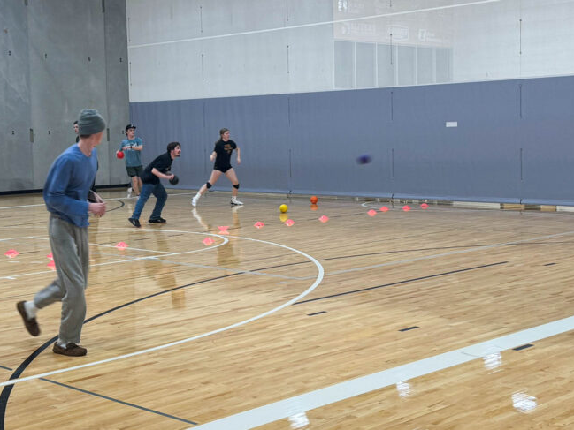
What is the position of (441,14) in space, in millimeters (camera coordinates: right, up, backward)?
(3290, 4267, -19617)

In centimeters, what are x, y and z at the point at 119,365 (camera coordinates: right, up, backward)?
(-111, -100, -624)

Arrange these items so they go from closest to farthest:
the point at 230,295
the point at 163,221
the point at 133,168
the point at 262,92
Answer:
the point at 230,295
the point at 163,221
the point at 133,168
the point at 262,92

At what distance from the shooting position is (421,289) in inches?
350

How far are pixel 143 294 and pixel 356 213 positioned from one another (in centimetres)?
957

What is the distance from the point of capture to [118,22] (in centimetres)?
2782

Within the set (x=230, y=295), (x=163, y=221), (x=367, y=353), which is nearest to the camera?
(x=367, y=353)

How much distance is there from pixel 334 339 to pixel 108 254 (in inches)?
233

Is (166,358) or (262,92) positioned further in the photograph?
(262,92)

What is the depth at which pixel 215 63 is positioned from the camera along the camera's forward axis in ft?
82.7

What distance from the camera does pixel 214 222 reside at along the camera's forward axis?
16.7 m

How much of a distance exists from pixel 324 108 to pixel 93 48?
27.5 ft

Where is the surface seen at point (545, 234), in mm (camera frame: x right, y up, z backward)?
(3814, -287, -13556)

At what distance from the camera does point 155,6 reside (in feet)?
88.0

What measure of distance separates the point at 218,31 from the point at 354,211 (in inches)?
337

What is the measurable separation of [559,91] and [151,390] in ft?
46.6

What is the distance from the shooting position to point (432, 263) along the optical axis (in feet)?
35.1

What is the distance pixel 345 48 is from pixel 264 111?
10.6 ft

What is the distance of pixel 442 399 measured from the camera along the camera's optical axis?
517 cm

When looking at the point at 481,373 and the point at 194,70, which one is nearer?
the point at 481,373

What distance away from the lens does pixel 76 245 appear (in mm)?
6529

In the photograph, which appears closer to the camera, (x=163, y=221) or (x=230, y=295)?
(x=230, y=295)

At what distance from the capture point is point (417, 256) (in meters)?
11.4
